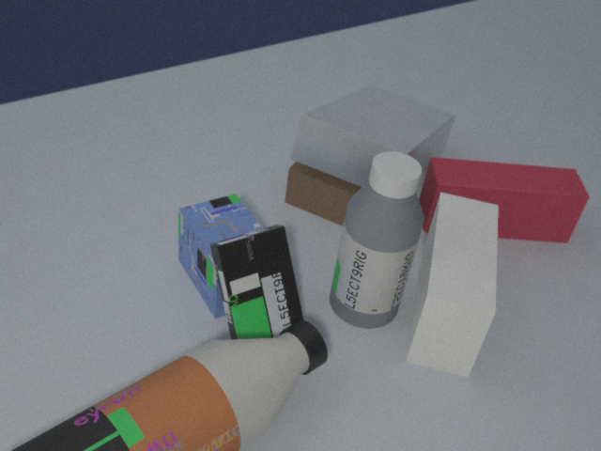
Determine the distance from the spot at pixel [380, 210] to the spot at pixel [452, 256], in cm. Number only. 6.4
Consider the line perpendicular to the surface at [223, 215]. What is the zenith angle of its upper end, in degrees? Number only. 0
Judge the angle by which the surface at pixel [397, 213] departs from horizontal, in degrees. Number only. 64
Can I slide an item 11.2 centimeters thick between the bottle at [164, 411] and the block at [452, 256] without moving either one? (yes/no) No
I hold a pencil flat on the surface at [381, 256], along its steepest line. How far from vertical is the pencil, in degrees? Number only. 0
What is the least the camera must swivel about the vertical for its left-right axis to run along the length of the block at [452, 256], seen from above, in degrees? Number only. 77
